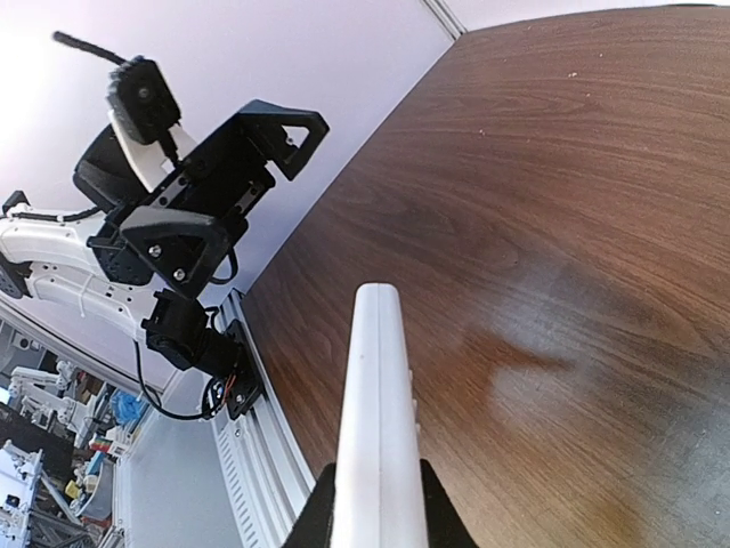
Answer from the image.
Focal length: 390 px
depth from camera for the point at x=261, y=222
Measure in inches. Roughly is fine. 26 in.
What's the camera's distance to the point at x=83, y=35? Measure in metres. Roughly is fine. 0.44 m.
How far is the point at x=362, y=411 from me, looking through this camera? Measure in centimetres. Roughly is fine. 8 cm.
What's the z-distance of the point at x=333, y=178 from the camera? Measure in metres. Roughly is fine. 0.71 m.
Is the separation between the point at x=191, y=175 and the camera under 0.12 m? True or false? False.
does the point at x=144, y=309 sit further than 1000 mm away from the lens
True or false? False.
